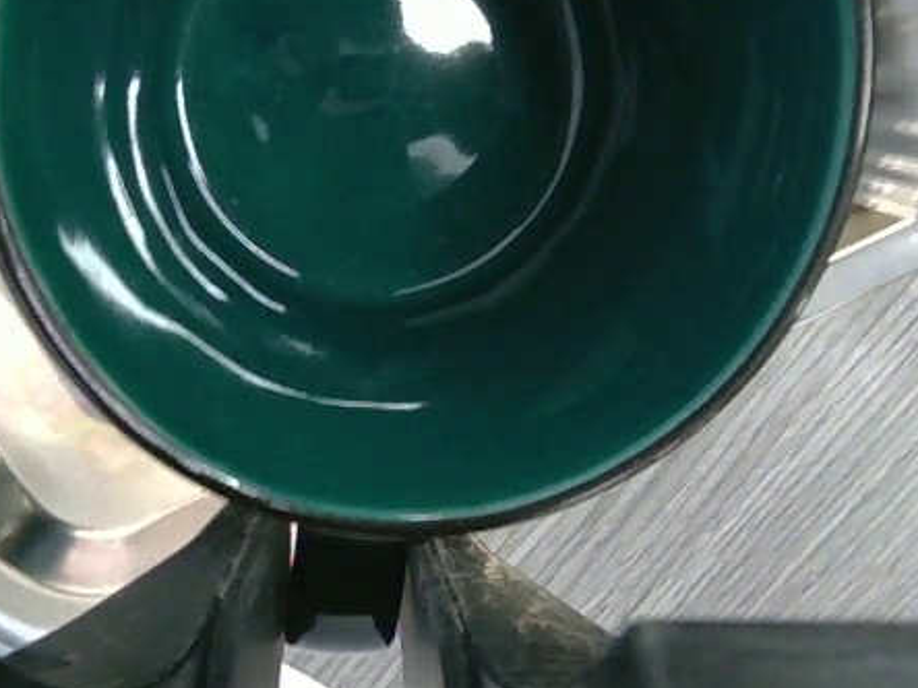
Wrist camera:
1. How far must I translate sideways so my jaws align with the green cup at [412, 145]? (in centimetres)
For the green cup at [412, 145]: 1.1 centimetres to the right.
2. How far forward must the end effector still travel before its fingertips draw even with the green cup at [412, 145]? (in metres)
The green cup at [412, 145] is 0.032 metres ahead.
